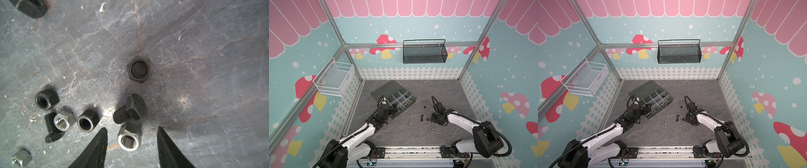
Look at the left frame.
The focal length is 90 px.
With respect to the gripper, is the smaller silver nut seen at [63, 122] located on the left or on the right? -> left
Along the gripper's pointing direction, how far is the fingertip plane from the smaller silver nut seen at [63, 122] in centimetres? Digits only. -> 2.2
